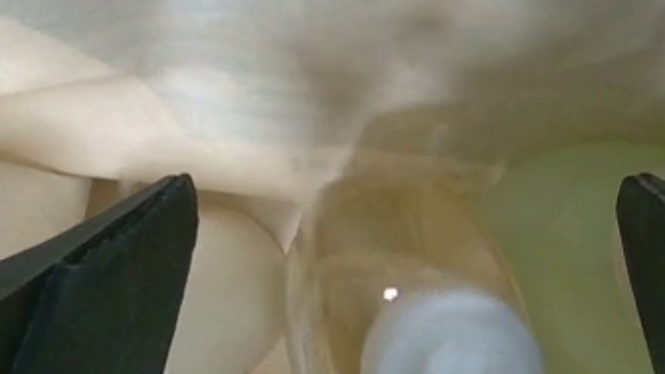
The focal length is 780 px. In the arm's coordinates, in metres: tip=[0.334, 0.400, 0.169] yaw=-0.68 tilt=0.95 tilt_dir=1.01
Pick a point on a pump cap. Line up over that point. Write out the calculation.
Pump cap: at (452, 361)
Where the gripper would land: (443, 179)
Offset right in the picture ≈ 0.010 m
Offset up in the picture ≈ -0.027 m
Picture right, in the arm's axes = (cos(yaw), sin(yaw)) = (cos(-0.68), sin(-0.68)) = (0.778, -0.629)
Picture up, in the arm's axes = (-sin(yaw), cos(yaw)) = (0.629, 0.778)
Move = offset right × picture right + offset up × picture up = 0.010 × (0.778, -0.629) + (-0.027) × (0.629, 0.778) = (-0.009, -0.027) m
New position = tip + move = (0.334, 0.400) + (-0.009, -0.027) = (0.325, 0.373) m
Length of the move = √((-0.009)² + (-0.027)²) = 0.028 m
Lined up before the move (within 0.02 m)? 0.028 ≥ 0.02, so no
